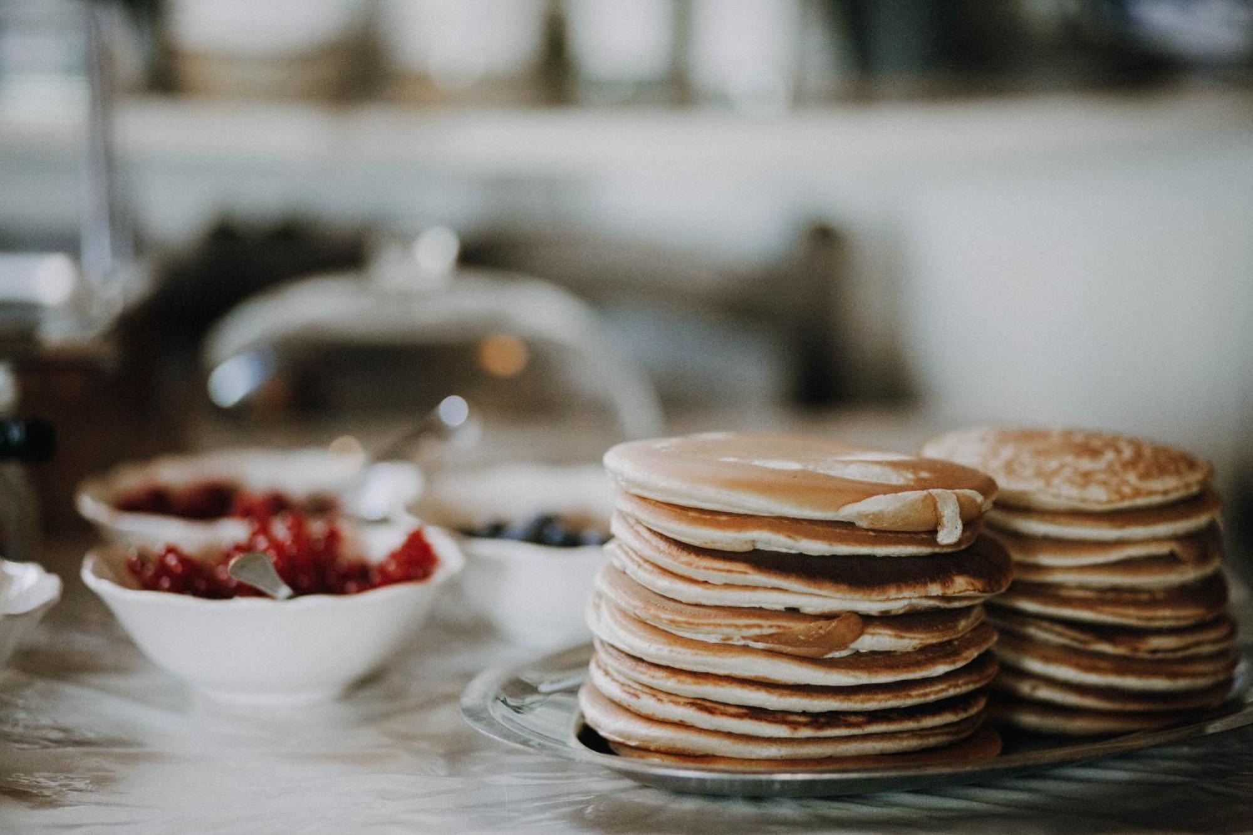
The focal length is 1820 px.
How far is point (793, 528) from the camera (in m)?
0.545
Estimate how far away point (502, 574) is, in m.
0.692
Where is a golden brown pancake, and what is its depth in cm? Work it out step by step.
Position in the image: (752, 746)
Edge pixels: (582, 716), (973, 731)
Size in pixels = √((973 - 582)² + (731 - 716)²) = 391 px
Physical size ≈ 11.9 cm
Distance from the camera = focal length × physical size / size in pixels = 1820 × 11.9 / 391 = 55.4 cm
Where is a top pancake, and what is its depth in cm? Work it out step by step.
Position in the image: (803, 482)
Edge pixels: (604, 459), (991, 500)
Size in pixels = √((991 - 604)² + (500 - 459)²) = 389 px
Physical size ≈ 11.9 cm
Distance from the camera = focal length × physical size / size in pixels = 1820 × 11.9 / 389 = 55.7 cm
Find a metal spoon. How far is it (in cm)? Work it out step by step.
Position in the image: (407, 453)
Edge pixels: (353, 514), (468, 405)
Size in pixels = √((468 - 353)² + (514 - 405)²) = 158 px
Physical size ≈ 7.1 cm
Distance from the camera = focal length × physical size / size in pixels = 1820 × 7.1 / 158 = 81.8 cm
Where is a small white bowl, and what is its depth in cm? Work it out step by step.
Position in the image: (273, 628)
Edge pixels: (130, 636), (427, 613)
Size in pixels = √((427 - 130)² + (636 - 613)²) = 298 px
Physical size ≈ 10.0 cm
Distance from the camera = focal length × physical size / size in pixels = 1820 × 10.0 / 298 = 61.1 cm
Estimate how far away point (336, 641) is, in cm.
61.4
